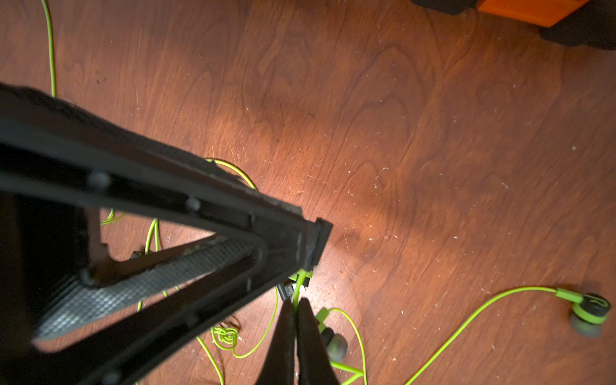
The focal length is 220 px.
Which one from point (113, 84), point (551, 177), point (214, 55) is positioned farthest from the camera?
point (113, 84)

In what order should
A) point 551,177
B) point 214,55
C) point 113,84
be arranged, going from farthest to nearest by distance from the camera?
point 113,84 > point 214,55 > point 551,177

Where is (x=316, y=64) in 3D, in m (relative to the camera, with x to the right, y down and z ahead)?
(0.014, -0.084, 0.156)

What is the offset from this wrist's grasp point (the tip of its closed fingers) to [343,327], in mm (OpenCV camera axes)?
(35, 50, 73)

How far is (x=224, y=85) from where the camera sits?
172 millimetres

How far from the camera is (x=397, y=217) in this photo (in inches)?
6.03

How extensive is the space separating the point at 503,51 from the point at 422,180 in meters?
0.085

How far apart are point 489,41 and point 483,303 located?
0.157 metres

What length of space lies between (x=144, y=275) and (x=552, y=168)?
0.703 ft

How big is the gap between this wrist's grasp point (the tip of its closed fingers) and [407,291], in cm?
10.1

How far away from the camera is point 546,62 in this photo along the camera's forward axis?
0.420 feet

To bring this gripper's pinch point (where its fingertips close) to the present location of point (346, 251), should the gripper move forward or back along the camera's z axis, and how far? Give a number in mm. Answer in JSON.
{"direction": "forward", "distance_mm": 68}

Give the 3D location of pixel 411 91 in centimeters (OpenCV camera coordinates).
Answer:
(7.6, -6.1, 14.4)

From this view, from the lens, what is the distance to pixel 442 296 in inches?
5.95

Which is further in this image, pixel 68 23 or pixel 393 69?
pixel 68 23

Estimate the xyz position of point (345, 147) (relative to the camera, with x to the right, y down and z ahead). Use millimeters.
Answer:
(35, -28, 157)

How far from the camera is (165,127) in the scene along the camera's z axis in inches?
7.33

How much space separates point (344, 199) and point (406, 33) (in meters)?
0.110

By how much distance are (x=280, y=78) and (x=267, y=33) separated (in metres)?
0.032

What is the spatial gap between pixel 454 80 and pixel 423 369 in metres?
0.188

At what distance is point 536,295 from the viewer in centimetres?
13.9

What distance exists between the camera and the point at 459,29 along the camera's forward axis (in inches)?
5.34

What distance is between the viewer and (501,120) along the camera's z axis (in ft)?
0.444

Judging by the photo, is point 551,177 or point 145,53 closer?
point 551,177

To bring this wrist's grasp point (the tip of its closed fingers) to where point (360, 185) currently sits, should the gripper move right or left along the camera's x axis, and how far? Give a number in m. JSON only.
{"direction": "right", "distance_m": 0.045}

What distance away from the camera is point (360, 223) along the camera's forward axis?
0.521 feet

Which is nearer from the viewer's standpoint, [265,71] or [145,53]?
[265,71]
